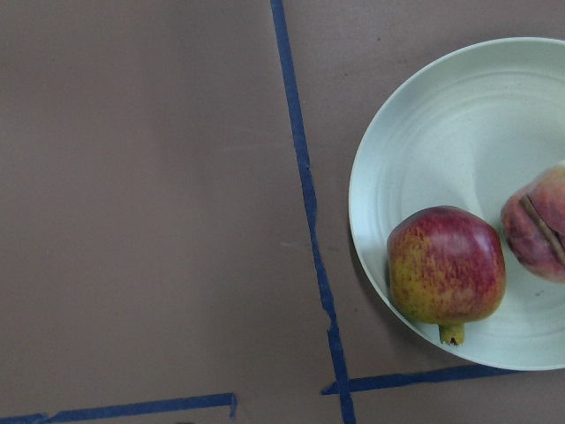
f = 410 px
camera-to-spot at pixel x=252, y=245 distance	13.5 in.
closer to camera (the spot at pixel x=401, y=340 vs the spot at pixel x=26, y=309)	The spot at pixel x=401, y=340.
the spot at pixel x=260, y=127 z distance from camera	13.6 in.
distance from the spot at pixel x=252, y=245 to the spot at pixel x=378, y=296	4.3 in.
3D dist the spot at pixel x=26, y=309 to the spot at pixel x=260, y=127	10.9 in.
